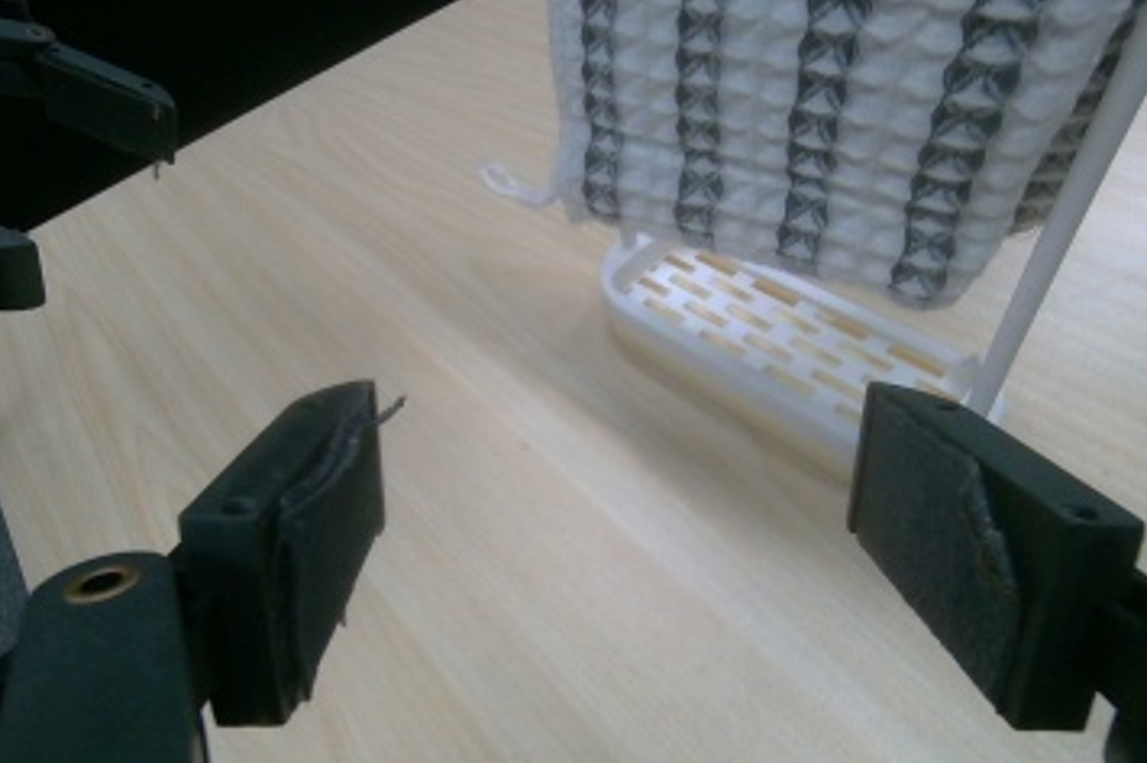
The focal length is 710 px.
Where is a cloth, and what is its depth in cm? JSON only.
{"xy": [831, 134], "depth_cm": 18.0}
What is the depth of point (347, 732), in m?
0.23
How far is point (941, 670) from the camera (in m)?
0.21
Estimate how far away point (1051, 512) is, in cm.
6.5
